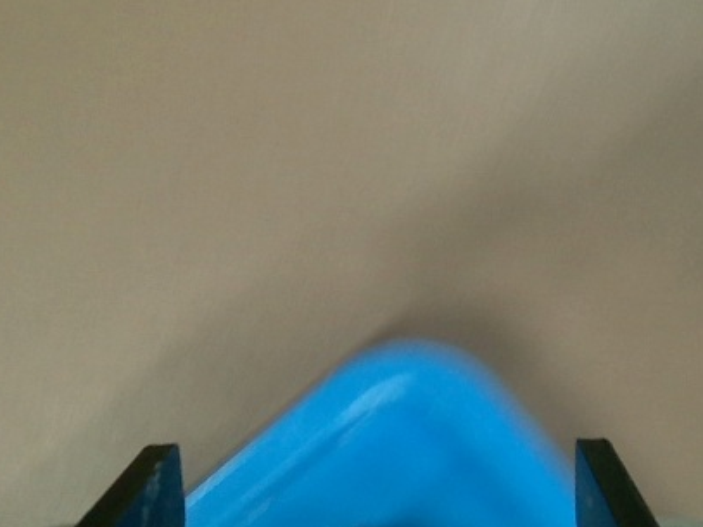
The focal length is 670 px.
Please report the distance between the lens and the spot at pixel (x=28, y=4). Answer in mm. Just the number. 256
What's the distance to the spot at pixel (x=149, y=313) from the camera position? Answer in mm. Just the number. 264
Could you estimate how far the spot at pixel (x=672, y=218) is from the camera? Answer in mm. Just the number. 239
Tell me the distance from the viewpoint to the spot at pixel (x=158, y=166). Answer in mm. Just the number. 258
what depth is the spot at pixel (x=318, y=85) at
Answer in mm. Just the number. 248
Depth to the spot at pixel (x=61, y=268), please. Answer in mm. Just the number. 265
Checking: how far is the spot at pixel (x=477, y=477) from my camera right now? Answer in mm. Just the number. 252
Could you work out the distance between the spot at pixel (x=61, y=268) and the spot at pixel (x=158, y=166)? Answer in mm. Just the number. 54
